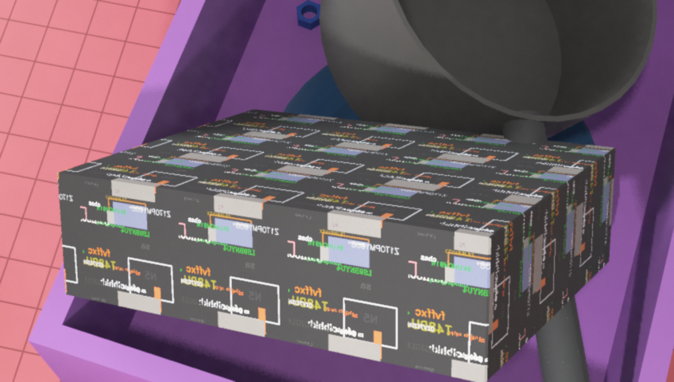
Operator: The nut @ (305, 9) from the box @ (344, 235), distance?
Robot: 33.3 cm.
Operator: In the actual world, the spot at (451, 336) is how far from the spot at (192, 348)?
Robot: 26.3 cm.
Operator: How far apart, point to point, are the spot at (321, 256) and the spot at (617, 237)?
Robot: 29.3 cm.
